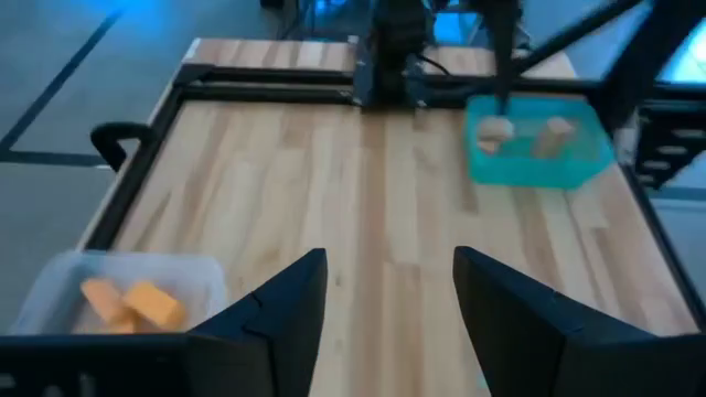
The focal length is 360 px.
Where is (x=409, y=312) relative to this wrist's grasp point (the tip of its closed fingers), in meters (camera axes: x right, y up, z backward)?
(0.053, -0.111, -0.311)

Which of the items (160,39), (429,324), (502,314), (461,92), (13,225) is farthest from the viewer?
(160,39)

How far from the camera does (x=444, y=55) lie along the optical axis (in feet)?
2.341

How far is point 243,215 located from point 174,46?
232.1 centimetres

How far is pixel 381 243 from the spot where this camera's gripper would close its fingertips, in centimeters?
36.6

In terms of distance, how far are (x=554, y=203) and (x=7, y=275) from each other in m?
1.873

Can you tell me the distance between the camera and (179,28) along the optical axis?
2441 millimetres

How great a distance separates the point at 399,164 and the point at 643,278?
1.146 ft

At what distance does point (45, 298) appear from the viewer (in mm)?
373

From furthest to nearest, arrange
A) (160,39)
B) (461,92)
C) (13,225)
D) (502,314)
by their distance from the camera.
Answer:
(160,39), (13,225), (461,92), (502,314)

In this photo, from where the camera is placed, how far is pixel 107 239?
463mm

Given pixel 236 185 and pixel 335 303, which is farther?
pixel 236 185

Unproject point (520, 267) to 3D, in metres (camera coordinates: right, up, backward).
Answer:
(0.209, -0.083, -0.454)

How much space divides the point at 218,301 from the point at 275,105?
1.222ft

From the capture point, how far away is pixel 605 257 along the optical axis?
461 mm

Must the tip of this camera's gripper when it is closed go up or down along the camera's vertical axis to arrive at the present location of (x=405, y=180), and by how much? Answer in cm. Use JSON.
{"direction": "up", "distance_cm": 5.2}

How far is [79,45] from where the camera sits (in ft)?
7.607

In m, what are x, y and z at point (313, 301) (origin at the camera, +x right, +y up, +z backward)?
(-0.010, -0.024, -0.086)

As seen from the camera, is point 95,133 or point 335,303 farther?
point 95,133

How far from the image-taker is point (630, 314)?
419 millimetres

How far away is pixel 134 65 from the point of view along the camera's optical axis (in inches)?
86.28

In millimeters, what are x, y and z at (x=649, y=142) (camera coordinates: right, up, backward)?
(540, 110, -653)

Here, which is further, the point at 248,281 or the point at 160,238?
the point at 160,238

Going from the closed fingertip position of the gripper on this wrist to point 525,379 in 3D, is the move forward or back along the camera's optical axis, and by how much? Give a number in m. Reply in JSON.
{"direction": "back", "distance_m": 0.041}

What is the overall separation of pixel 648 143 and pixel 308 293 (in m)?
0.807

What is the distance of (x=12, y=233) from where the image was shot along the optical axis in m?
1.491

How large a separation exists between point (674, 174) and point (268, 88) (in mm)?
810
